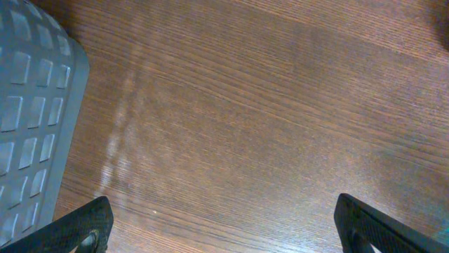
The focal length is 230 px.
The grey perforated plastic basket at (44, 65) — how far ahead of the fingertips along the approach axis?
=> 11.7 centimeters
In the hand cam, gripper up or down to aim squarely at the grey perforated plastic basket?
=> up
